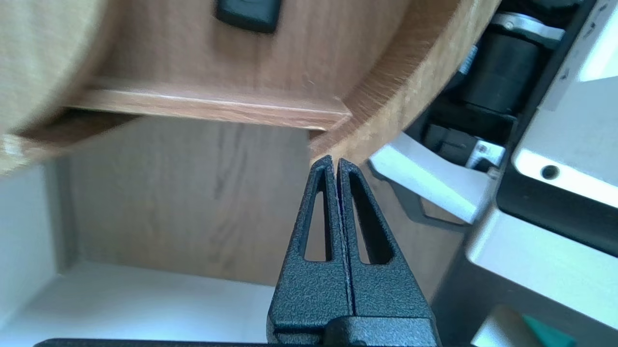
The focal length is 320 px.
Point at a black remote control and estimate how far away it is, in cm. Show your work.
Position in the image: (252, 15)
Opposite edges: (216, 16), (278, 16)
Size in pixels = 278 - 216 = 62 px
Actual size ≈ 4.7 cm
Distance = focal length * actual size / size in pixels = 320 * 4.7 / 62 = 24.3 cm
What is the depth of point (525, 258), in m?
0.245
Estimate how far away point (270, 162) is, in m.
0.887
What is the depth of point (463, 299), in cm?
28.4
